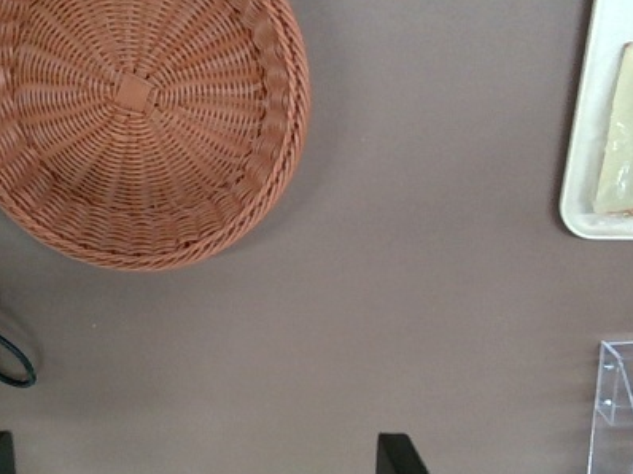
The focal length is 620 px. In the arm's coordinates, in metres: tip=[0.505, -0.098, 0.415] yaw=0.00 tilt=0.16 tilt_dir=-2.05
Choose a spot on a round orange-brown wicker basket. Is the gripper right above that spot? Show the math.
Round orange-brown wicker basket: pixel (128, 78)
Going straight down, the gripper lands at: (261, 172)
Offset right in the image ≈ -0.115 m
Offset up in the image ≈ 0.076 m
Image right, in the arm's axes = (cos(yaw), sin(yaw)) = (cos(0.00), sin(0.00)) = (1.000, 0.000)
Image up, in the arm's axes = (-sin(yaw), cos(yaw)) = (0.000, 1.000)
Move = offset right · image right + offset up · image up = -0.115 · (1.000, 0.000) + 0.076 · (0.000, 1.000) = (-0.115, 0.076) m
Goal = tip + move = (0.505, -0.098) + (-0.115, 0.076) = (0.390, -0.022) m
Length of the move = √((-0.115)² + 0.076²) = 0.138 m
Lined up (within 0.02 m)? 0.138 ≥ 0.02, so no
